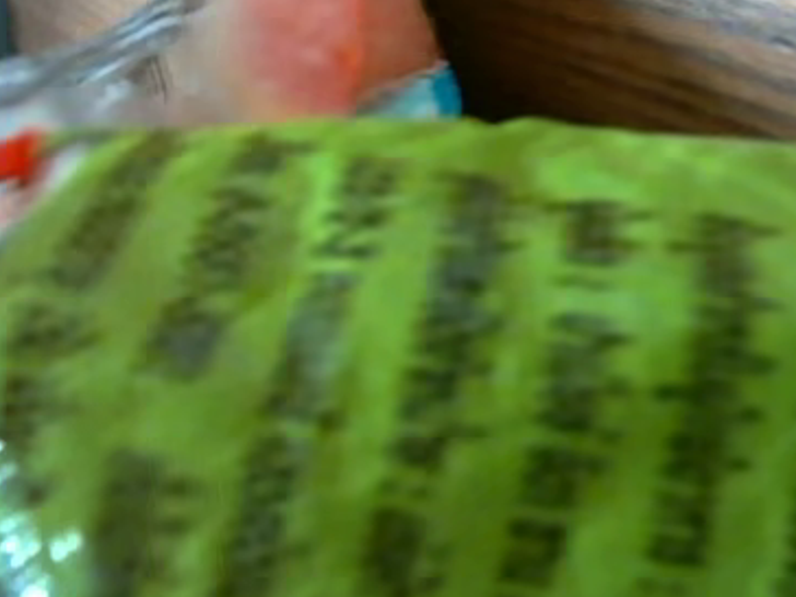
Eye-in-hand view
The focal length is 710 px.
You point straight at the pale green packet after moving 2 millimeters right and 45 millimeters up.
